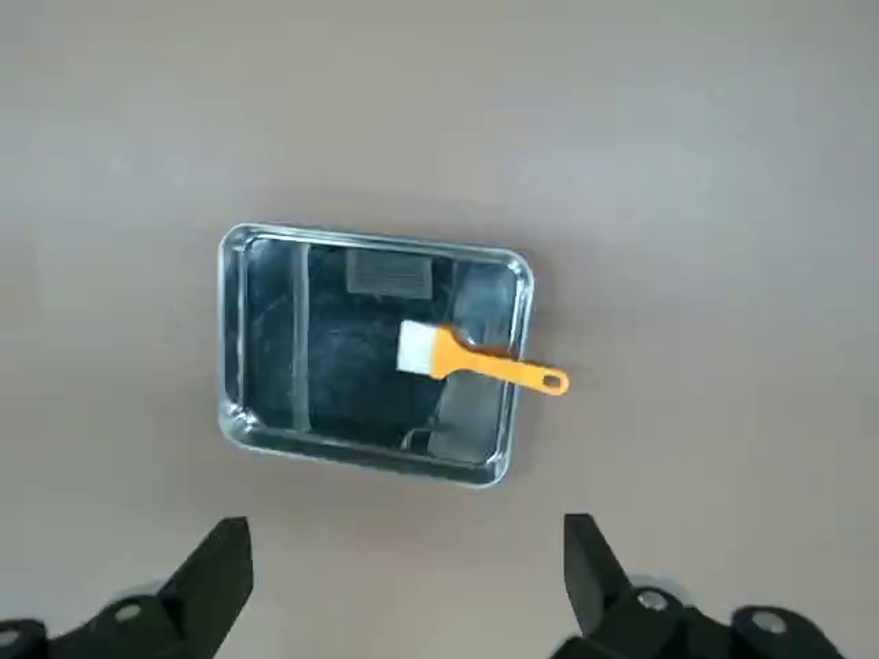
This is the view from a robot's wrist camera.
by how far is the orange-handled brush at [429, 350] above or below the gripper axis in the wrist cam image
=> Up 0.3 cm
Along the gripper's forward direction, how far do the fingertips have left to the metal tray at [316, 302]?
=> 31.7 cm
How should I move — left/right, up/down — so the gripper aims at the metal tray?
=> Left 10.2 cm / up 4.3 cm
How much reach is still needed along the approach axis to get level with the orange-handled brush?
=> 30.6 cm
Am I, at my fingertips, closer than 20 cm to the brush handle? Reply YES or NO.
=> NO
